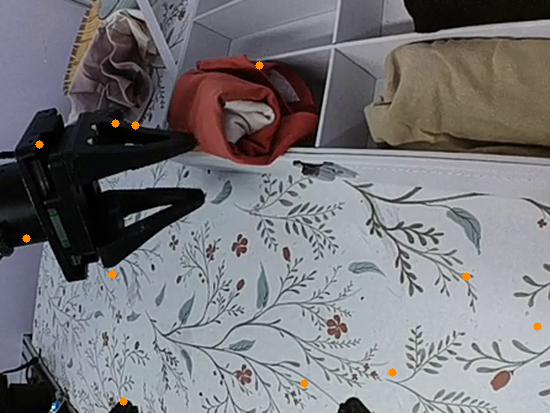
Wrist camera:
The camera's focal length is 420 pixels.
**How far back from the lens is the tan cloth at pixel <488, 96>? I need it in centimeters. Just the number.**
15

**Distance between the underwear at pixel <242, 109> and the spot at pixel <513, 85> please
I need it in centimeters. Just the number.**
14

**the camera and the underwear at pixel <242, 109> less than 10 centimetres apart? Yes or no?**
No.

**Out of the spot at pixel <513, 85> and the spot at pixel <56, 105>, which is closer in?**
spot at pixel <513, 85>

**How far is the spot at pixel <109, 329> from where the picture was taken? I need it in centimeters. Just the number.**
45

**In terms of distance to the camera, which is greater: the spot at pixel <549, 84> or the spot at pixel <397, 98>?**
spot at pixel <397, 98>

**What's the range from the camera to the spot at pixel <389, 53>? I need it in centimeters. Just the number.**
19

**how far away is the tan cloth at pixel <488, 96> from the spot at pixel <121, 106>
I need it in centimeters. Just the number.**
45

